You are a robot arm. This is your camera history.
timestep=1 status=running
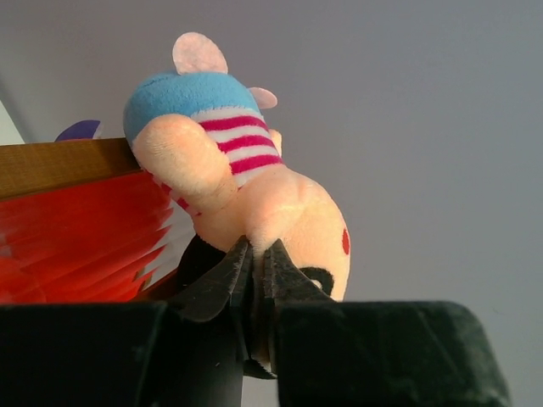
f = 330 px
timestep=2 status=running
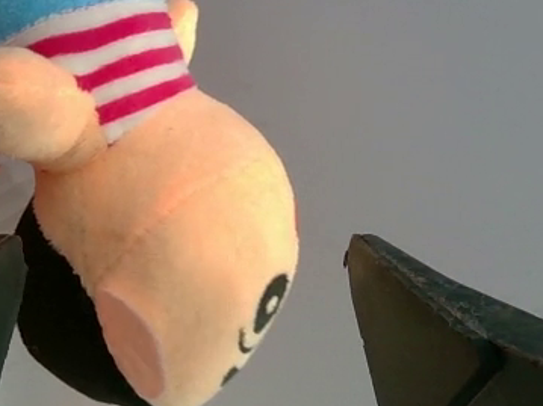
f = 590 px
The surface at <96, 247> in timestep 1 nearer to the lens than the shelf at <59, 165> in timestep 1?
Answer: No
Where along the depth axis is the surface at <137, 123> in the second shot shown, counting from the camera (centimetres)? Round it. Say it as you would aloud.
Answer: Seventeen centimetres
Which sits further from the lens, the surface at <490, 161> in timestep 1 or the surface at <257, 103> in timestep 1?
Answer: The surface at <490, 161> in timestep 1
